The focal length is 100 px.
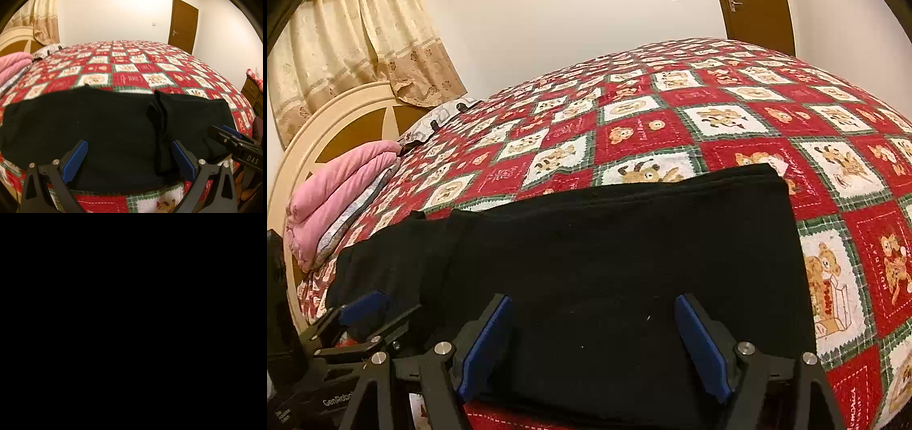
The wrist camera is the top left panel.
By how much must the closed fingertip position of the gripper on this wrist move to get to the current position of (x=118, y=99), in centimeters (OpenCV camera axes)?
(-1.6, -5.5, 3.1)

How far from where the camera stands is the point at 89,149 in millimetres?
109

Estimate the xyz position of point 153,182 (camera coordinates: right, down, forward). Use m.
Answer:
(0.029, 0.084, 0.095)

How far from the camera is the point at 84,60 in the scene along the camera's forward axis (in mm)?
364

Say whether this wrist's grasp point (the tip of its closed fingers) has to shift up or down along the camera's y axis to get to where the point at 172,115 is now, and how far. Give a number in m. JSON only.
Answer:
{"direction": "up", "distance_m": 0.029}

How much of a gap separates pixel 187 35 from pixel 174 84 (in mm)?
2896

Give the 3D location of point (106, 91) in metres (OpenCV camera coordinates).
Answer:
(-0.037, -0.034, 0.163)

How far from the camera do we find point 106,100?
0.157 meters

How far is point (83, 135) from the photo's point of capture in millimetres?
119

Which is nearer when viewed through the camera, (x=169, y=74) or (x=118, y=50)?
(x=169, y=74)

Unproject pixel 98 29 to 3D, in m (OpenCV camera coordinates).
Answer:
(-0.629, -1.741, 1.506)

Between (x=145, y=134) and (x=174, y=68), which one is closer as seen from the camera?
(x=145, y=134)

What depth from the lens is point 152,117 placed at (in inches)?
5.75

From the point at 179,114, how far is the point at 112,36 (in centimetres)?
229.1

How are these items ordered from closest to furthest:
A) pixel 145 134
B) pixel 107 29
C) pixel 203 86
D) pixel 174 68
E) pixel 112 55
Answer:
pixel 145 134, pixel 203 86, pixel 174 68, pixel 112 55, pixel 107 29

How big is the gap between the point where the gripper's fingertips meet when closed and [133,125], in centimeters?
1.8

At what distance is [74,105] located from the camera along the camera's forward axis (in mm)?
145

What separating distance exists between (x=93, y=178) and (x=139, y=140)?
0.236 feet

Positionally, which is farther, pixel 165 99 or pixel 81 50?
pixel 81 50

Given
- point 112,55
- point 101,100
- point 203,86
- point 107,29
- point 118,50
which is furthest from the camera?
point 107,29

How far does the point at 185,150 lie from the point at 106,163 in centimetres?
8.6

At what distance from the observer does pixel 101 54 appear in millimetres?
454

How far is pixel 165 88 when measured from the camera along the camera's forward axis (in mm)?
227

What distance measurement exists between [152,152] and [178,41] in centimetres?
289.6

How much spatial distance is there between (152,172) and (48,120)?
0.556ft

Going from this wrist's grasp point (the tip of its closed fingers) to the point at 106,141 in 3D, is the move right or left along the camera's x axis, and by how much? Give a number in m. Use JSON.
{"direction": "left", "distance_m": 0.026}

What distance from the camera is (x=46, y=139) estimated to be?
105 mm
